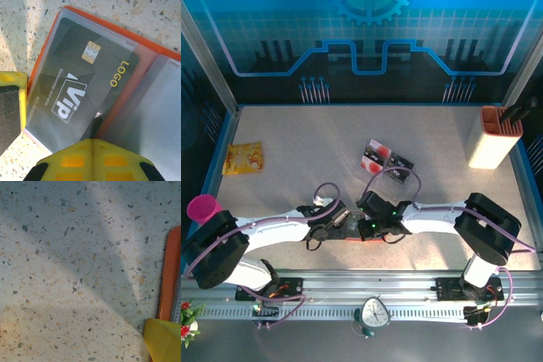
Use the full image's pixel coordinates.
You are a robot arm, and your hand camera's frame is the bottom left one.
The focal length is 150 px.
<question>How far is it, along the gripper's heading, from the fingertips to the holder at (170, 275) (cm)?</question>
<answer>1.0 centimetres</answer>
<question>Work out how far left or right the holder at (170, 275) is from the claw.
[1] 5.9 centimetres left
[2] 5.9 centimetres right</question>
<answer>2</answer>
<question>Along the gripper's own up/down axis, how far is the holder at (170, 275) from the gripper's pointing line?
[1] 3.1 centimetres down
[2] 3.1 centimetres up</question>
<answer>2</answer>
